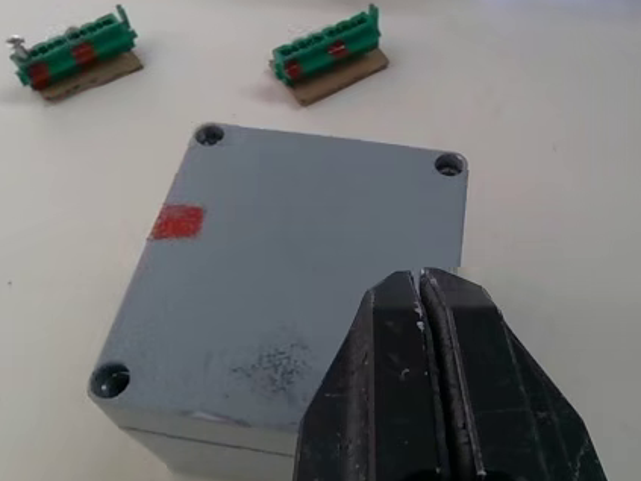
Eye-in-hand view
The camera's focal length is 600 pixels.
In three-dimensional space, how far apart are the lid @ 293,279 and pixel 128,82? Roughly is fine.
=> They're about 16 centimetres apart.
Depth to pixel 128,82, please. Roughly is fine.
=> Pixel 128,82 sits about 25 centimetres away.
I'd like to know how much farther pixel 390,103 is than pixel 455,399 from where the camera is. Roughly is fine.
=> Pixel 390,103 is farther by 18 centimetres.
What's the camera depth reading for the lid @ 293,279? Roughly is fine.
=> Estimated at 13 centimetres.
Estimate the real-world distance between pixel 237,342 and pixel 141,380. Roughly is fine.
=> Around 2 centimetres.
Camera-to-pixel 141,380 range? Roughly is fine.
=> Pixel 141,380 sits about 12 centimetres away.
